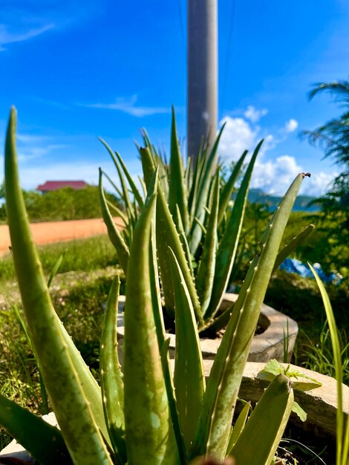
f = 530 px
depth from camera for the gray stone border at (258, 345)
[millimeters]
1186
Compute the depth of the thick succulent leaf at (50, 328) in camera coordinates. [millimeters]
648
Of point (171, 237) and point (53, 346), which has the smaller depth?
point (53, 346)
Distance between the thick succulent leaf at (50, 328) and the gray stone border at (258, 345) please
[millimeters]
650
Point (53, 346) is how far from point (36, 321), in millimeters?
38
Give me the range from the camera to point (36, 321). [millimeters]
645
distance camera point (18, 235)
[millimeters]
622
I want to know how far point (18, 235) is from point (171, 237). [millimeters]
576
